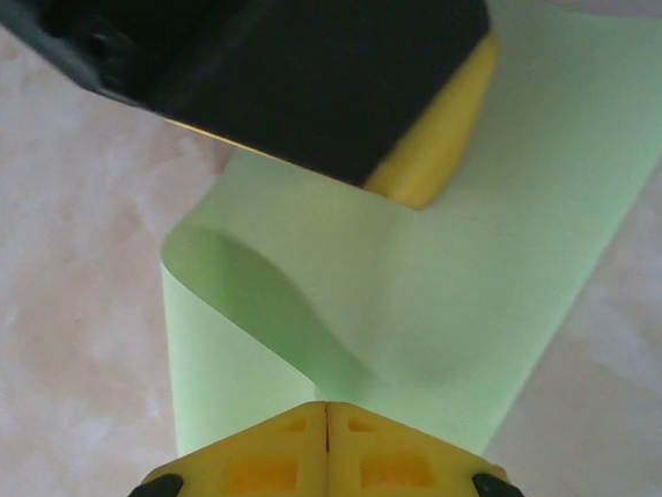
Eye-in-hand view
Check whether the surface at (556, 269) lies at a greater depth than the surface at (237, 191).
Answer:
nope
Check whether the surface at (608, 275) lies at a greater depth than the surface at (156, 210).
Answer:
nope
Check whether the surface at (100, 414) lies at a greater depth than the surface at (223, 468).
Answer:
yep
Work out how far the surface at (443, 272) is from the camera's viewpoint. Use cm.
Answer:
11.0cm
